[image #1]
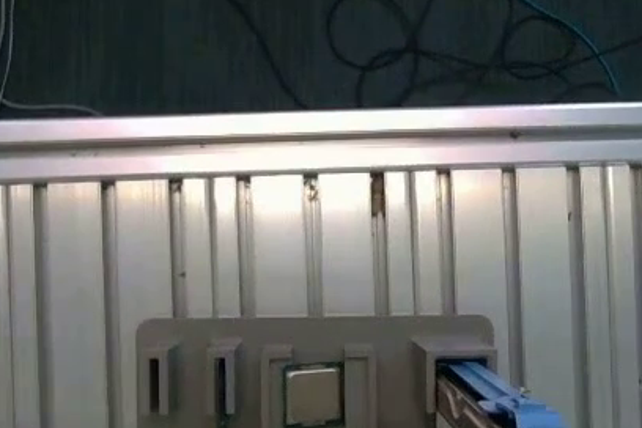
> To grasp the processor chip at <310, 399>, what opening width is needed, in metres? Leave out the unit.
0.031
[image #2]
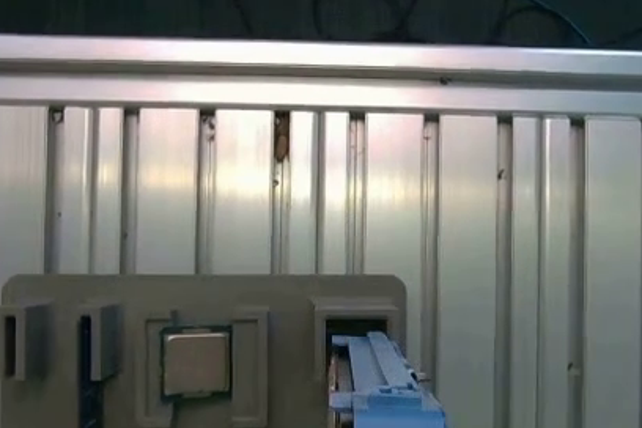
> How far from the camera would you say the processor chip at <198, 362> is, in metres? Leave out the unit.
0.311
